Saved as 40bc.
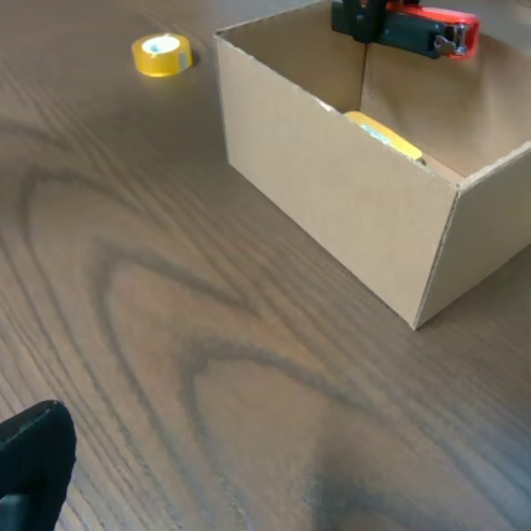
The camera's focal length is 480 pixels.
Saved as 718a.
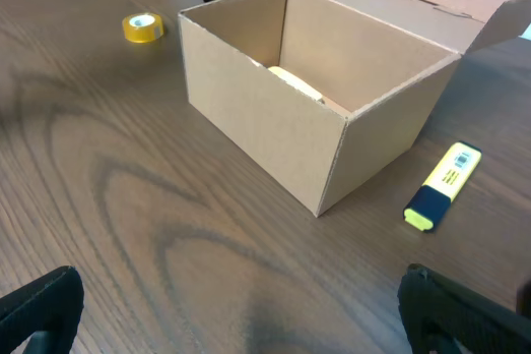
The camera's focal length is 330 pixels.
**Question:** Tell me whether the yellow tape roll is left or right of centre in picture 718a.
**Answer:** left

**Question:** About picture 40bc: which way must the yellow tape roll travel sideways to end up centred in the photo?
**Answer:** right

